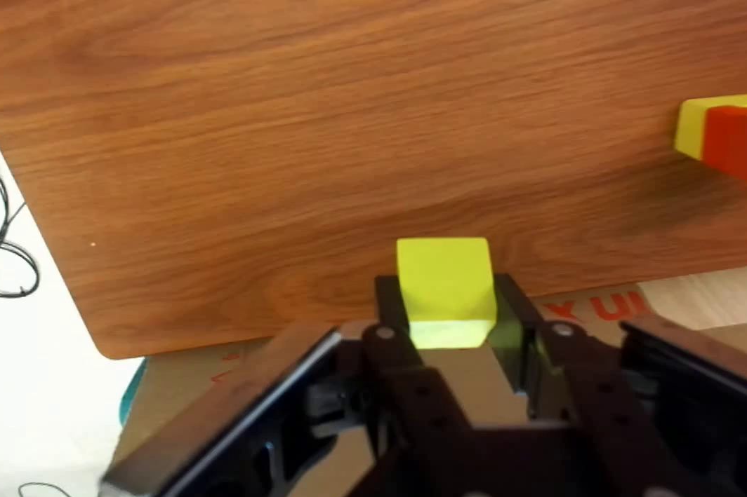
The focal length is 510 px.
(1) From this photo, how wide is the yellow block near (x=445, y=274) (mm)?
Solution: 29
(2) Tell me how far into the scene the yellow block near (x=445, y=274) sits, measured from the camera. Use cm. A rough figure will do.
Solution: 17
